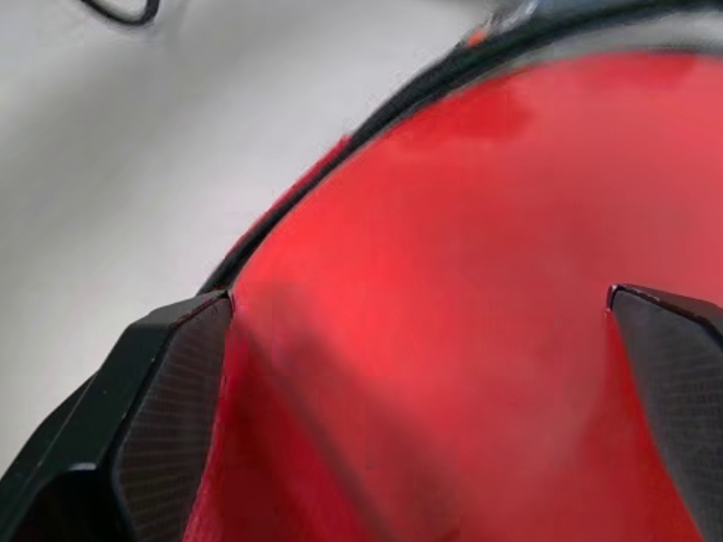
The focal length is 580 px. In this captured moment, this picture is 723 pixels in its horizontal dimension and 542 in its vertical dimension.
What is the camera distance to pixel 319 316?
111mm

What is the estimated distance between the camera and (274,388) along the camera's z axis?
0.346 feet

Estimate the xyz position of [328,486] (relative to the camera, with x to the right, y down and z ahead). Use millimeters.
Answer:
(-5, 36, 96)

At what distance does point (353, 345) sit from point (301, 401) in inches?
0.54

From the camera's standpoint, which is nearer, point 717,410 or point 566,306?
point 717,410

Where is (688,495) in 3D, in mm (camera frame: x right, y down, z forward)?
(44, 30, 78)

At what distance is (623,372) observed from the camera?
0.096m

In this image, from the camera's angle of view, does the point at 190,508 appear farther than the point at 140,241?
No

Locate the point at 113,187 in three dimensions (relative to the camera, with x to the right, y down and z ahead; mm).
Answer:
(-81, -28, 189)

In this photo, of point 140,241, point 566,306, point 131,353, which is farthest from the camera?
point 140,241

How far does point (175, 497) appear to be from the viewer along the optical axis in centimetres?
7.4

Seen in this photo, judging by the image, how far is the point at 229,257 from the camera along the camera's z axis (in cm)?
13.5

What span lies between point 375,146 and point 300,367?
0.053 meters

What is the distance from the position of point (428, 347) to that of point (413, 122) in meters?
0.053

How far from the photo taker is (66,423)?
64mm

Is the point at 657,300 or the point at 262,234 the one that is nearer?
the point at 657,300

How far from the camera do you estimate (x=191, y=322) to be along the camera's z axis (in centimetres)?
8.2

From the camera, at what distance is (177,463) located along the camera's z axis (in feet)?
0.245

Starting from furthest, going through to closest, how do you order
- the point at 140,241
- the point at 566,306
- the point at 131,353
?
the point at 140,241 → the point at 566,306 → the point at 131,353

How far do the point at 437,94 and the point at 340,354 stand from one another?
0.072 meters

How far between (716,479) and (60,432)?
0.079 m

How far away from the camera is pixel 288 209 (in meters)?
0.132
